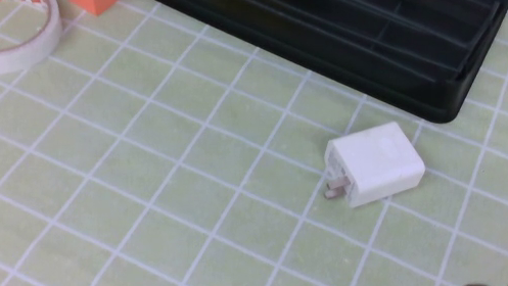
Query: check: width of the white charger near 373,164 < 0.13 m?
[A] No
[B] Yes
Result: B
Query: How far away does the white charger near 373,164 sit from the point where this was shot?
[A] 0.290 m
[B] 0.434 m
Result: B
